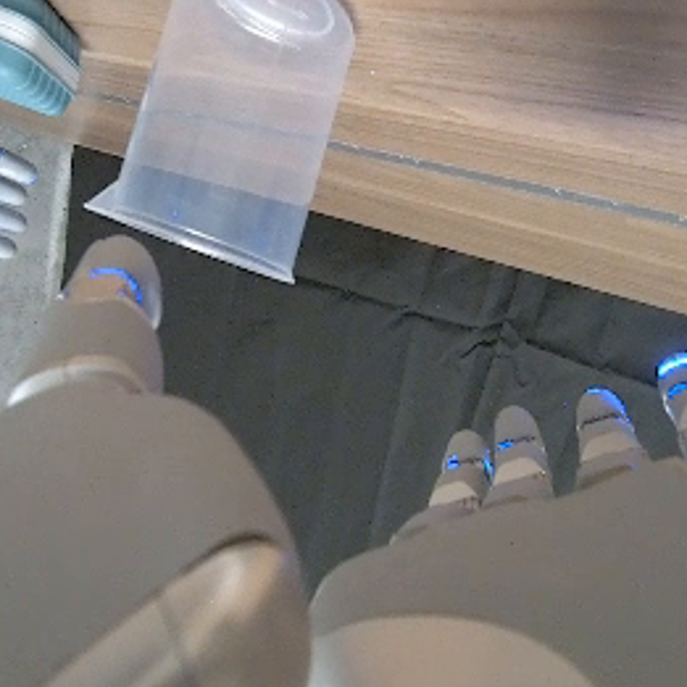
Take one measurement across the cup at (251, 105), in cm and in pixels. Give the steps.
Actual size ≈ 6.4 cm
Edge pixels: (152, 69), (327, 134)
Size in pixels = √((327 − 152)² + (134 − 69)²) = 187 px
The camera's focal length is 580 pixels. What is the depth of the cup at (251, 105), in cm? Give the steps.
Distance from the camera = focal length × actual size ÷ size in pixels = 580 × 6.4 ÷ 187 = 19.9 cm
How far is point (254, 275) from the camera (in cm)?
81.8
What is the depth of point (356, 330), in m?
0.758
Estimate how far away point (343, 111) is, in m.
0.316
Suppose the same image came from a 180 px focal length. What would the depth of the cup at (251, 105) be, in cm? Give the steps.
Distance from the camera = focal length × actual size ÷ size in pixels = 180 × 6.4 ÷ 187 = 6.2 cm
